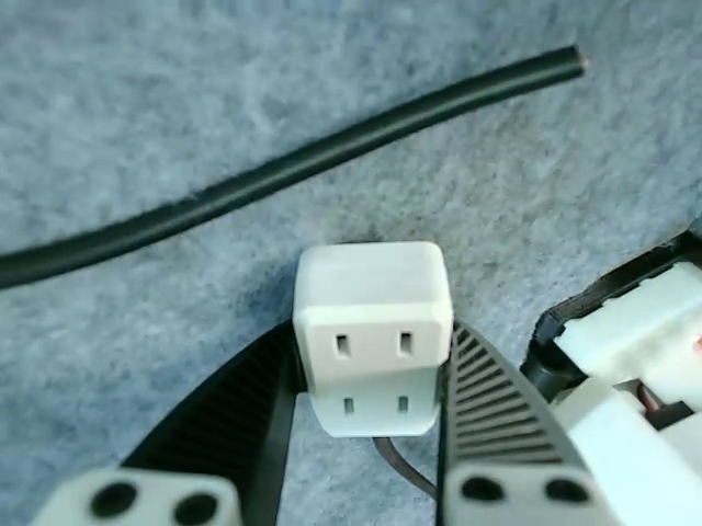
(1) How far is the spot at column 305, row 149 from where the picture was taken?
Solution: About 98 millimeters.
(2) How far is the spot at column 227, row 59 from where the picture was taken?
Solution: About 84 millimeters.
(3) How far is the spot at column 520, row 478 from where the picture was taken?
Solution: About 76 millimeters.
(4) How far is the spot at column 78, row 216 from where the picture was taken?
Solution: About 92 millimeters.
(5) How far is the spot at column 158, row 198 from where the picture was taken?
Solution: About 95 millimeters.
(6) How far is the spot at column 405, row 321 from where the picture was taken?
Solution: About 100 millimeters.
(7) how far away is the spot at column 154, row 393 from the camera in this shot
Solution: About 124 millimeters.
(8) Checking: how far is the spot at column 154, row 393 from the spot at column 78, row 216?
Solution: About 53 millimeters.
